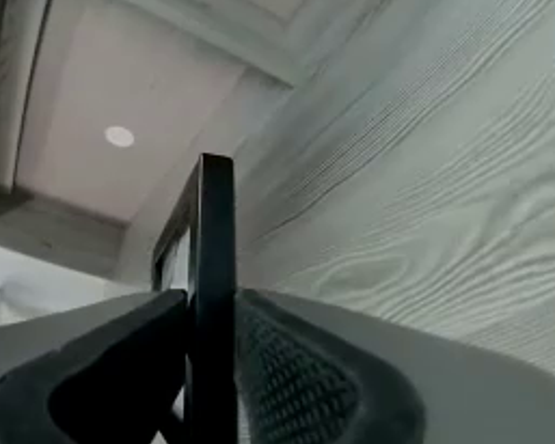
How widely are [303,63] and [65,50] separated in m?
0.302

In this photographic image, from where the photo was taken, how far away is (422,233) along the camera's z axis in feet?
0.514

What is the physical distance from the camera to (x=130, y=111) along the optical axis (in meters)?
0.416

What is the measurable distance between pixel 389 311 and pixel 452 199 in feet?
0.194

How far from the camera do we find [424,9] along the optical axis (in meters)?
0.178

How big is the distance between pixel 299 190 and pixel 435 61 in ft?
0.417

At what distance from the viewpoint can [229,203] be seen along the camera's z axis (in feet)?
0.409

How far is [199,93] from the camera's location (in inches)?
16.14

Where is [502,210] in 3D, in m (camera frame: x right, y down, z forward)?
(0.092, -0.001, 0.128)

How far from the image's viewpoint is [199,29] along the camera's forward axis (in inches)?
8.59

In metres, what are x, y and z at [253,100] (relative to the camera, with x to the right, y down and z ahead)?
(-0.024, -0.136, 0.349)

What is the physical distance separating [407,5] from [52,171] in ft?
1.971

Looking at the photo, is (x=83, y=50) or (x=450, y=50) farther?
(x=83, y=50)

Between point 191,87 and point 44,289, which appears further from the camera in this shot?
point 44,289

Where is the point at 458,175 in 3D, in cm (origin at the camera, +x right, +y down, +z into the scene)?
(8.4, -1.8, 14.6)

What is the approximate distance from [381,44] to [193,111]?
301 mm

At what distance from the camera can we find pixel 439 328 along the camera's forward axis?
13.9 centimetres

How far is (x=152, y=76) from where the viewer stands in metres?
0.373

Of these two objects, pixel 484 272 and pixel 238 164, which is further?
pixel 238 164

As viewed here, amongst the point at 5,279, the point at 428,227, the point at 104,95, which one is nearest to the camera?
the point at 428,227

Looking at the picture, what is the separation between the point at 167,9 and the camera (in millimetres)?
200

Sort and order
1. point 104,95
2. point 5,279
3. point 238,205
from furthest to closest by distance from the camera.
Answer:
point 5,279, point 104,95, point 238,205

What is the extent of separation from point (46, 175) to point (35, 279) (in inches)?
25.43
